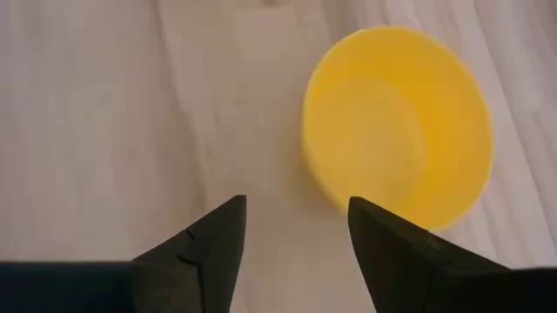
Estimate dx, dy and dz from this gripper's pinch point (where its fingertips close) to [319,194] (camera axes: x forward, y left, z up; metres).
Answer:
(0.086, -0.019, -0.006)

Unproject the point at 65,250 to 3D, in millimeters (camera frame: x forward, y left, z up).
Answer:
(161, 120, -53)

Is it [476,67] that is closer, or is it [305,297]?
[305,297]

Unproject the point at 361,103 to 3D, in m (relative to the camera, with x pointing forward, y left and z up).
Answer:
(0.206, -0.062, 0.039)

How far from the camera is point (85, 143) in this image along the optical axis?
0.561 ft

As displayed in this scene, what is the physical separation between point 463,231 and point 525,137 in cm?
10.2

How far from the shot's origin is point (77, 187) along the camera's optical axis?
167 mm

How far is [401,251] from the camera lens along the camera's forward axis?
71mm

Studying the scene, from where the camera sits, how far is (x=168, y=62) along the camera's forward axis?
0.616 feet

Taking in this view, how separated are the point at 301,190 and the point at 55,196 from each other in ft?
0.487

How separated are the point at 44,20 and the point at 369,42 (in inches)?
8.06

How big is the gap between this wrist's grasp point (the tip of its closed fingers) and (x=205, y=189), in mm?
91

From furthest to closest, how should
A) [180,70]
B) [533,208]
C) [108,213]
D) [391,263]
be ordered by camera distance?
[533,208] > [180,70] > [108,213] > [391,263]

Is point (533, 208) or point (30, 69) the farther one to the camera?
point (533, 208)

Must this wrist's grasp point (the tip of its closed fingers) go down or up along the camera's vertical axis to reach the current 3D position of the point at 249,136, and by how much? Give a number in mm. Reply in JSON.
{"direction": "up", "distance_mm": 33}

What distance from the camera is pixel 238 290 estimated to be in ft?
0.577

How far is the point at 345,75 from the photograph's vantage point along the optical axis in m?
0.196

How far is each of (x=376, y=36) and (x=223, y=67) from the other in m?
0.101

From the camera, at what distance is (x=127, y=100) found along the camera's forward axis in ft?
0.589

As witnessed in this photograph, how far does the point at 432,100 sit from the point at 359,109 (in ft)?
0.163

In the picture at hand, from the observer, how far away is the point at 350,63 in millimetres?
190

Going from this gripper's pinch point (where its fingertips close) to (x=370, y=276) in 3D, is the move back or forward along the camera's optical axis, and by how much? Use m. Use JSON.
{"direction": "back", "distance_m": 0.021}

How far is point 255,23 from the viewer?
20.4 cm

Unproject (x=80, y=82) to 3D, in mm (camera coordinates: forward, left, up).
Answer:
(175, 122, 47)

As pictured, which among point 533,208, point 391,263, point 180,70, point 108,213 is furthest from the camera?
point 533,208

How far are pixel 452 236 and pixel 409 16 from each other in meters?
0.177

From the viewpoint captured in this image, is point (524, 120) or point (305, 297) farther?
point (524, 120)
